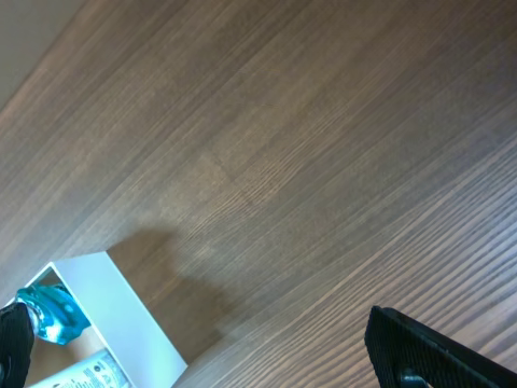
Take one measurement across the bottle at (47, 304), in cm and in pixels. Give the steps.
Real size ≈ 6.8 cm
Endpoints: (36, 285), (69, 340)
Size in pixels = √((69 - 36)² + (340 - 285)²) = 64 px
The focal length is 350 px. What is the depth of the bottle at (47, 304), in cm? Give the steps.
Distance from the camera = focal length × real size / size in pixels = 350 × 6.8 / 64 = 37.2 cm
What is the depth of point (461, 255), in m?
0.353
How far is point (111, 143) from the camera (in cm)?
48.2
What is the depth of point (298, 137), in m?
0.407
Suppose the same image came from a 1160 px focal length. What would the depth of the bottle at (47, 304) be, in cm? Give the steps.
Distance from the camera = focal length × real size / size in pixels = 1160 × 6.8 / 64 = 123.2 cm
